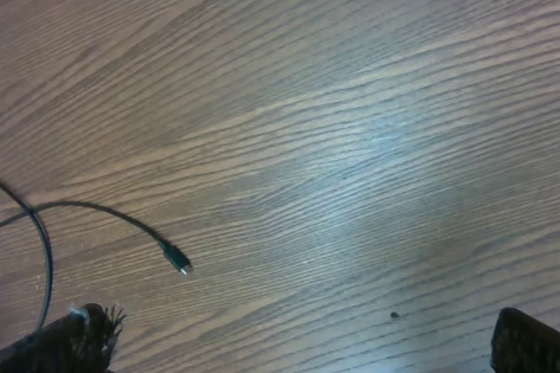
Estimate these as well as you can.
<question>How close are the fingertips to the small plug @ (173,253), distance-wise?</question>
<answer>29.5cm</answer>
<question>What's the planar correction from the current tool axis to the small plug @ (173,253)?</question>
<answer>left 12.8cm; down 13.7cm</answer>
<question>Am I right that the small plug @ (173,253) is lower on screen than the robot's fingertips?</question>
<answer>no</answer>
